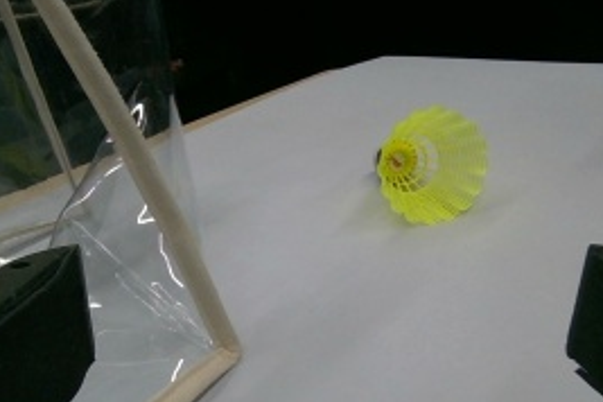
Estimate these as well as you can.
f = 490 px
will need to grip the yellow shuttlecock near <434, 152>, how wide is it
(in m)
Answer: Around 0.062 metres.
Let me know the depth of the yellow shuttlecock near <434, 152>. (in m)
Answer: Around 0.285 metres.
